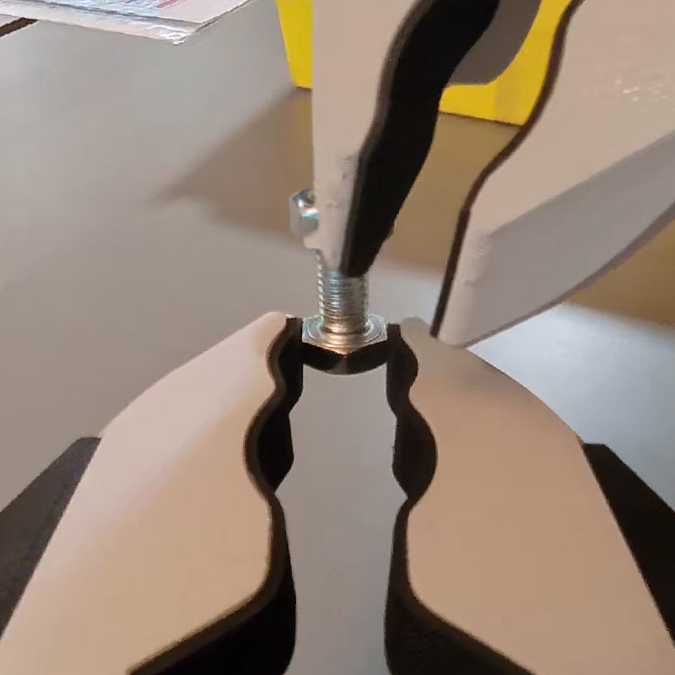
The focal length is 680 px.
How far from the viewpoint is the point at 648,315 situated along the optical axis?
26.8cm

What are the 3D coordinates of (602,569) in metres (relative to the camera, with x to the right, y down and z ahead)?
(0.029, 0.026, 0.073)

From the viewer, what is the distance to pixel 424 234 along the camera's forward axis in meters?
0.317

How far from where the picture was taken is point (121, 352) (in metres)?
0.268

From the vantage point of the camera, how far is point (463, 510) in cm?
8.2

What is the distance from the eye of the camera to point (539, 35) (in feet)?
1.122

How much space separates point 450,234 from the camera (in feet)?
1.035

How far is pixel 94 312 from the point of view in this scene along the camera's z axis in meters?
0.288

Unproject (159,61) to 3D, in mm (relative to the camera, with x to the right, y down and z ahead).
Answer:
(-123, -191, 488)

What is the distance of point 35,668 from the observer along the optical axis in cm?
6.4

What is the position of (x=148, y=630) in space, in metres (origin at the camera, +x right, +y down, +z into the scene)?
(-0.019, 0.030, 0.068)

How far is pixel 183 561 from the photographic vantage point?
0.247 ft
